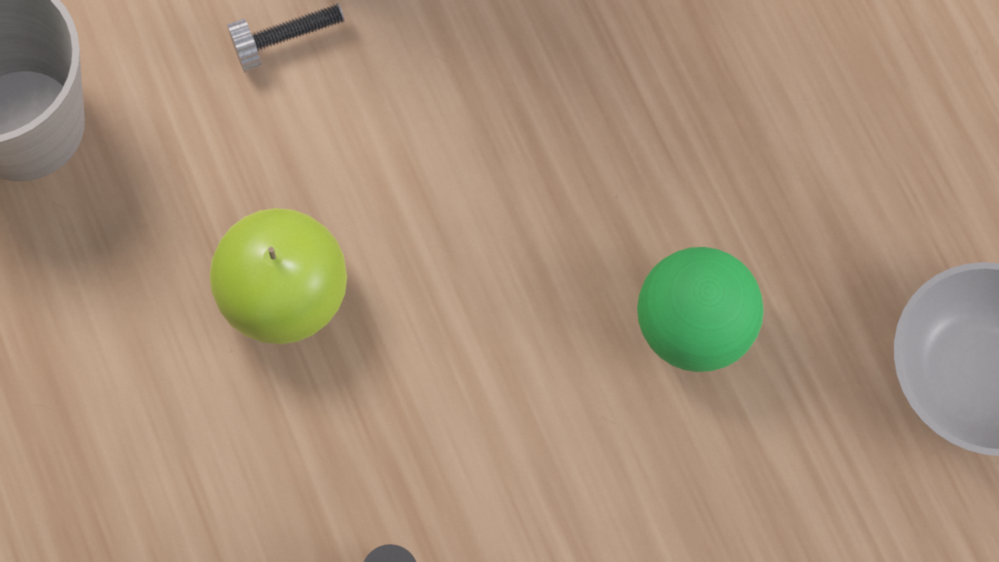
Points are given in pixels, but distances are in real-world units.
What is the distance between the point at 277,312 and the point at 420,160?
117mm

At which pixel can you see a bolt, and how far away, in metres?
(277, 33), 0.835 metres

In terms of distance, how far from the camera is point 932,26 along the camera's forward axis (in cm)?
86.5

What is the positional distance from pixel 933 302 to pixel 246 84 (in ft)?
1.097

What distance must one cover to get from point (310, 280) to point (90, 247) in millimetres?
120

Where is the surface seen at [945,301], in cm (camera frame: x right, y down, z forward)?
(20.3, 0.9, 81.0)

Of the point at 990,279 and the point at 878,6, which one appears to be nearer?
the point at 990,279

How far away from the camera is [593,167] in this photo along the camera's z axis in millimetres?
837

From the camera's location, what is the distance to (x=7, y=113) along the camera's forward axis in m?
0.832

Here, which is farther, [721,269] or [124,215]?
[124,215]

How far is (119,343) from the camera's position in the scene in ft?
2.639

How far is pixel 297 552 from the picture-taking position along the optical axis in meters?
0.779

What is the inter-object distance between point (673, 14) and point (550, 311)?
0.162m

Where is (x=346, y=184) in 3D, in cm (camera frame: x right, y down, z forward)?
(-7.1, -4.5, 83.1)

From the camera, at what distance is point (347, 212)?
82.7 centimetres

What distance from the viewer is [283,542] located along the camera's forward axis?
2.559ft

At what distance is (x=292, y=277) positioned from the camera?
76.0 cm
